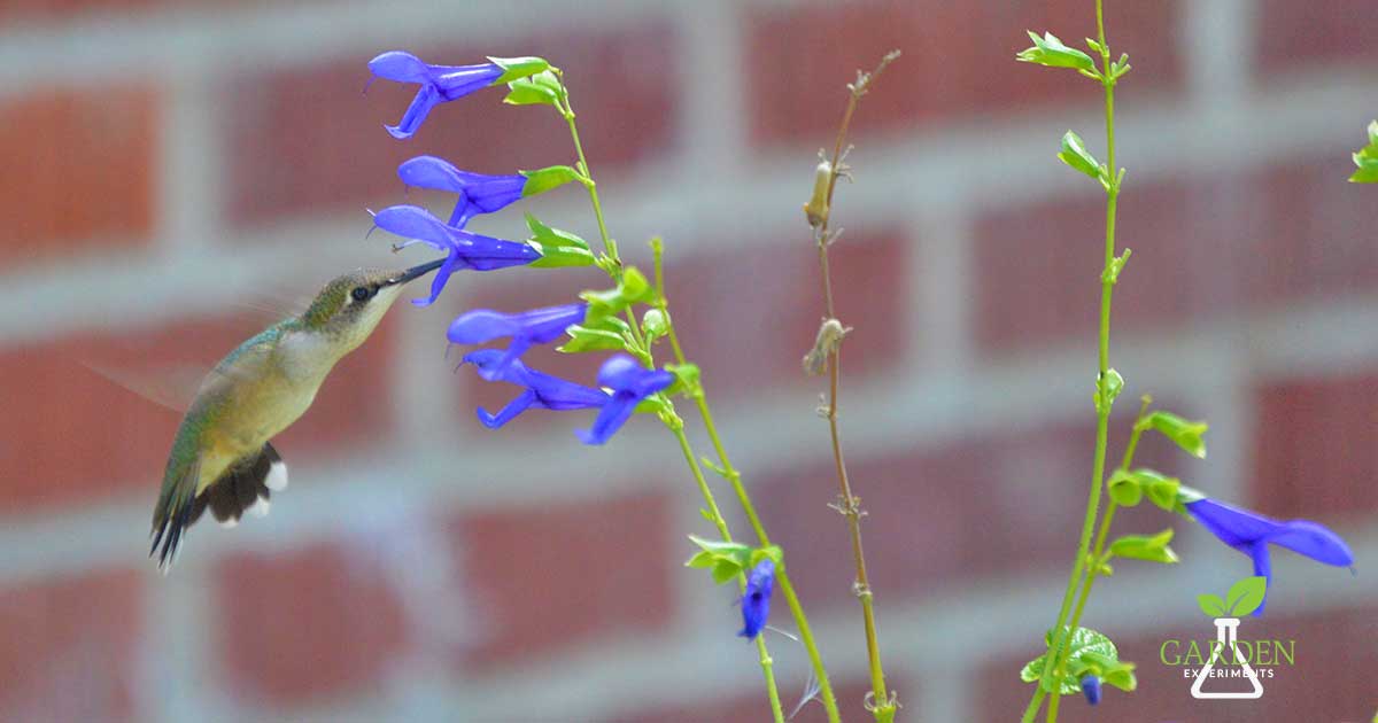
### i need the depth for the red brick near x=474, y=132
Report lengths in m. Answer in JSON.
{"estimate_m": 1.143}

### If I'm looking through this camera, how far away is the spot at pixel x=85, y=29? Report lengths in m. Answer in JSON.
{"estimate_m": 1.152}

### depth from camera for the spot at pixel x=973, y=305
Report lengths in m. Answer in JSON.
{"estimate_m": 1.134}

